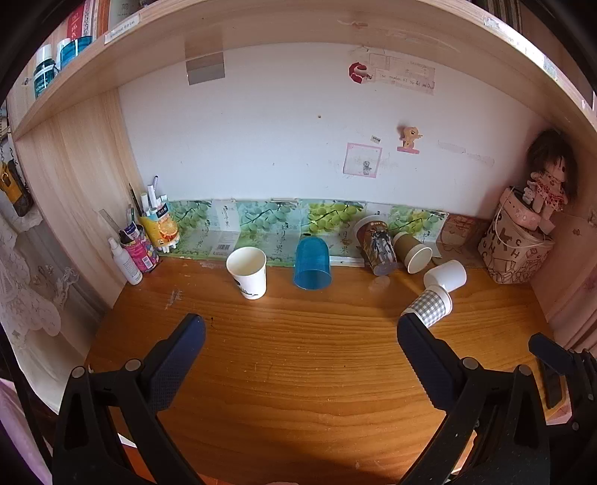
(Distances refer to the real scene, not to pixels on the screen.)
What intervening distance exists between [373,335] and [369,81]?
1.518 ft

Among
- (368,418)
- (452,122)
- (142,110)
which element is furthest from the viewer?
(142,110)

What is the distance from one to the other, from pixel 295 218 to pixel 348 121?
25.6cm

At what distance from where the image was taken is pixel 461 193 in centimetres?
44.2

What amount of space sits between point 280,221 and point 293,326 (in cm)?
26.4

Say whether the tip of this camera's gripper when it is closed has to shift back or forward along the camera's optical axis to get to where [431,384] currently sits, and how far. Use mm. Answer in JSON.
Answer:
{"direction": "back", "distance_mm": 63}

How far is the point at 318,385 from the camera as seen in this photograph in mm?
317

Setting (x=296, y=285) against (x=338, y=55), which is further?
(x=296, y=285)

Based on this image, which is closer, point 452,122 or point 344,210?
point 452,122

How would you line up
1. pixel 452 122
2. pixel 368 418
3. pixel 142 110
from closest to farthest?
pixel 368 418
pixel 452 122
pixel 142 110

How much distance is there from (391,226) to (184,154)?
523 mm

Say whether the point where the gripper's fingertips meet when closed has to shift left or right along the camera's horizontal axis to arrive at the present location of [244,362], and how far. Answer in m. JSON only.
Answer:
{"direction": "left", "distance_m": 0.093}

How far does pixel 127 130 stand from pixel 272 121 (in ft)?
1.233

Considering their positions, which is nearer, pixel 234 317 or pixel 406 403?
pixel 406 403

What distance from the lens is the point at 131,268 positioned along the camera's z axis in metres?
0.434

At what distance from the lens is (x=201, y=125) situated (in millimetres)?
401

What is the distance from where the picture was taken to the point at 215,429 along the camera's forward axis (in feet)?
0.839

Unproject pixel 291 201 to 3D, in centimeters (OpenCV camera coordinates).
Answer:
(-1.8, -10.6, 50.5)

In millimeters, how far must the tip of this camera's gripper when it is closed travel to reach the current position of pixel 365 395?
281

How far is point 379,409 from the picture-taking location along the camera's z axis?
279 millimetres

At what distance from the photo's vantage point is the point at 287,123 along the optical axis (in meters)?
0.395

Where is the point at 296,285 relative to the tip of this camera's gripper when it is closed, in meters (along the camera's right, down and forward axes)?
(-0.005, 0.039, 0.334)

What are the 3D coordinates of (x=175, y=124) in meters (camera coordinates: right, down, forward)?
(-0.272, -0.275, 0.395)

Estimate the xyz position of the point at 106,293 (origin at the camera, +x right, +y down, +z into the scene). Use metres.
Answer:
(-0.452, 0.105, 0.389)

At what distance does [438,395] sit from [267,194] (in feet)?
1.638

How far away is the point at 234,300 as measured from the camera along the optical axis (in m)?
0.438

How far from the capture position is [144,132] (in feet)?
1.318
